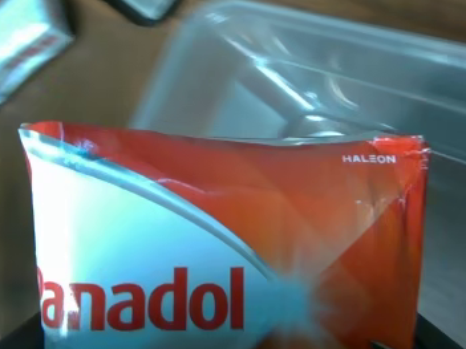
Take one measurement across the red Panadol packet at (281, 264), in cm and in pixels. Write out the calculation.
Physical span ~ 6.2 cm
Edge pixels: (37, 264), (420, 264)
Apparent span = 420 - 37 = 383 px
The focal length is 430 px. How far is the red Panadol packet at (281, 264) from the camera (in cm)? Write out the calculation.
Depth = focal length * physical span / apparent span = 430 * 6.2 / 383 = 7.0 cm
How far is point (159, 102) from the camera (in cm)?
14.6
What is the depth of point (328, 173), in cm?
7.0
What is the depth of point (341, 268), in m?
0.07
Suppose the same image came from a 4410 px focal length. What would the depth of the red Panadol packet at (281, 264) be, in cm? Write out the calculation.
Depth = focal length * physical span / apparent span = 4410 * 6.2 / 383 = 71.4 cm
